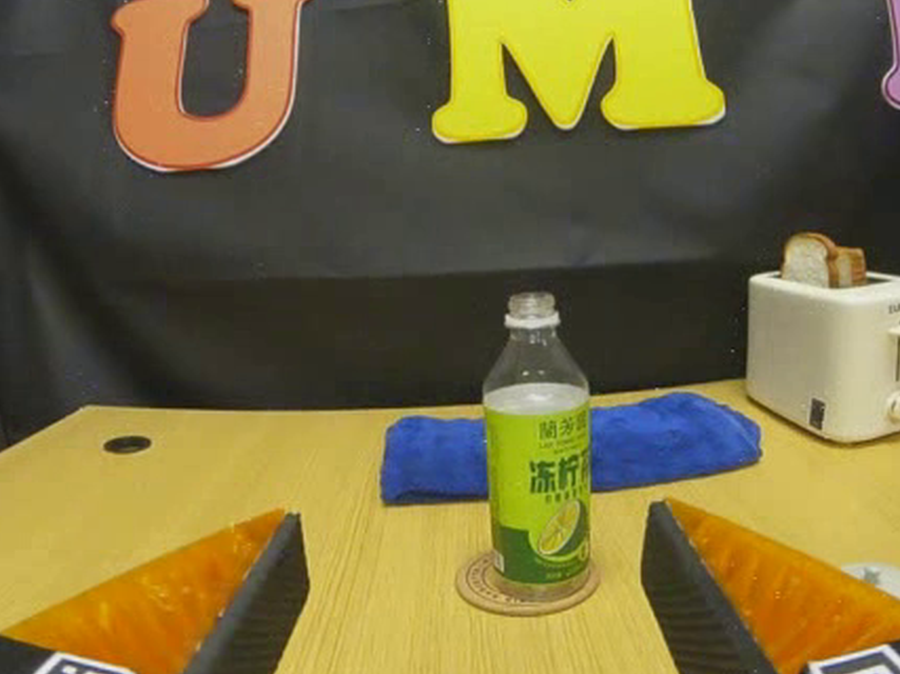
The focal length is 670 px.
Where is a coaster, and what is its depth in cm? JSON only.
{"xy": [492, 592], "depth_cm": 32.8}
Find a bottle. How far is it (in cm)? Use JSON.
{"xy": [534, 456], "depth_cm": 32.8}
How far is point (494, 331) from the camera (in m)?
0.72
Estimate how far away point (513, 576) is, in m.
0.33
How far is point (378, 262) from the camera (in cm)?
72.0
